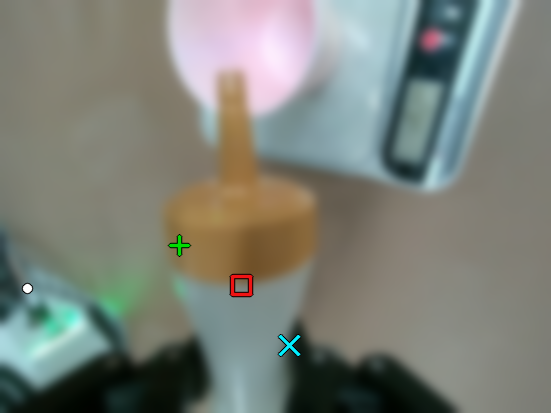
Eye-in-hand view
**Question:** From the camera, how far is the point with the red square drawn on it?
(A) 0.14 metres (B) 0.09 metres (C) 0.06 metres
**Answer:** (B)

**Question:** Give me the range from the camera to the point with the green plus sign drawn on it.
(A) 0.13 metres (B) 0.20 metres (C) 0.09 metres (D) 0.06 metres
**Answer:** (C)

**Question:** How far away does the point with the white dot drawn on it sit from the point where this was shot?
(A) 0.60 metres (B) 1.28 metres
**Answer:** (A)

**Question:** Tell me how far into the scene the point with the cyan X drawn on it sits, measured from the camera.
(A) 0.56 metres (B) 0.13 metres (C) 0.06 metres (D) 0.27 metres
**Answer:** (B)

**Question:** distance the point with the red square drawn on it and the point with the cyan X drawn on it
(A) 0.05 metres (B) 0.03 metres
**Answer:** (A)

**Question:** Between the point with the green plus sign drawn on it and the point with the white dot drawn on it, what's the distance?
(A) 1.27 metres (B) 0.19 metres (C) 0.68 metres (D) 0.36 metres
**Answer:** (C)

